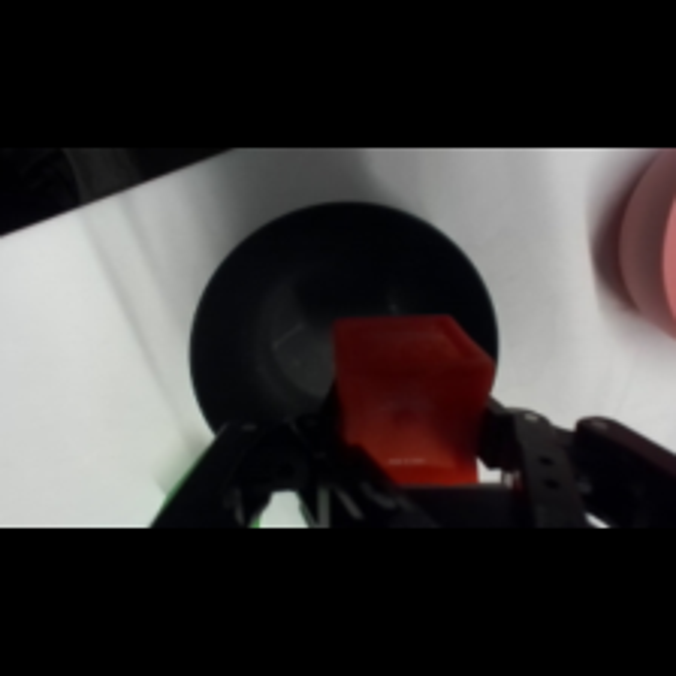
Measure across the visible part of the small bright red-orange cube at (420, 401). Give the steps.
Real span ≈ 5.2 cm
Opposite edges: (339, 401), (487, 401)
Span in the image = 487 - 339 = 148 px
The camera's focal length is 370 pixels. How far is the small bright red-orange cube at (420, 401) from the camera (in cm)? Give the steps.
Distance from the camera = focal length · real span / span in the image = 370 · 5.2 / 148 = 13.0 cm
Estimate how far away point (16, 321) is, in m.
0.247
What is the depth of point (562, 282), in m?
0.270
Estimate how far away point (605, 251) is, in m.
0.267
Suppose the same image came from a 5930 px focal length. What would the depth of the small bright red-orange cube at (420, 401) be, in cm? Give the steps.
Distance from the camera = focal length · real span / span in the image = 5930 · 5.2 / 148 = 208.4 cm
